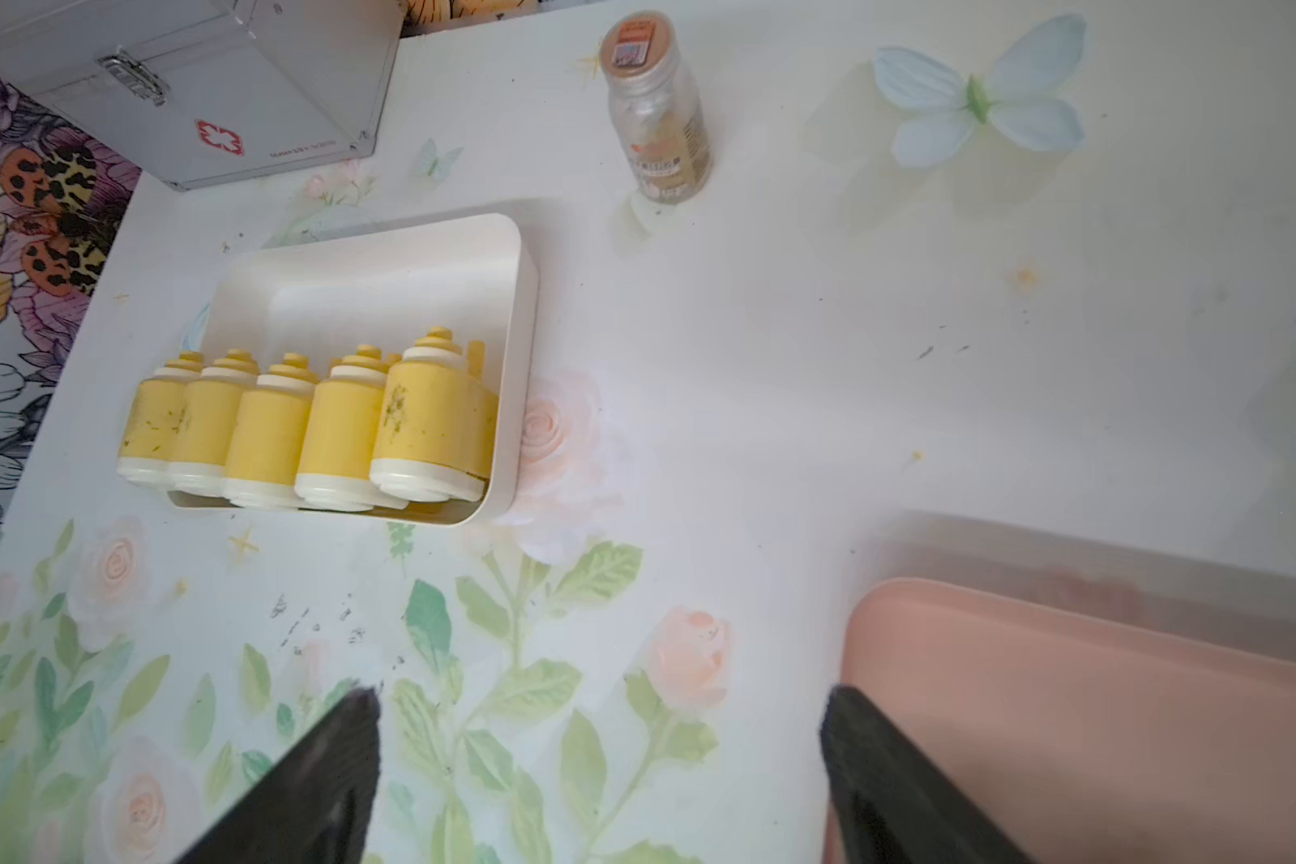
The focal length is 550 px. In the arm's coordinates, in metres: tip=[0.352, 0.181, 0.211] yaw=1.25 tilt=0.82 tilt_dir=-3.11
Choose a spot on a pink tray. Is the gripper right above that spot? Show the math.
Pink tray: pixel (1131, 744)
Where the gripper would land: (741, 622)
Offset right in the picture: about 0.149 m
Offset up in the picture: about -0.037 m
Picture right, in the arm's axes = (cos(yaw), sin(yaw)) = (cos(1.25), sin(1.25)) = (0.315, 0.949)
Picture up, in the arm's axes = (-sin(yaw), cos(yaw)) = (-0.949, 0.315)
Move = offset right * picture right + offset up * picture up = 0.149 * (0.315, 0.949) + (-0.037) * (-0.949, 0.315) = (0.082, 0.130) m
Goal = tip + move = (0.352, 0.181) + (0.082, 0.130) = (0.434, 0.311) m
Length of the move = sqrt(0.082^2 + 0.130^2) = 0.154 m
Lined up (within 0.02 m)? 0.154 >= 0.02, so no
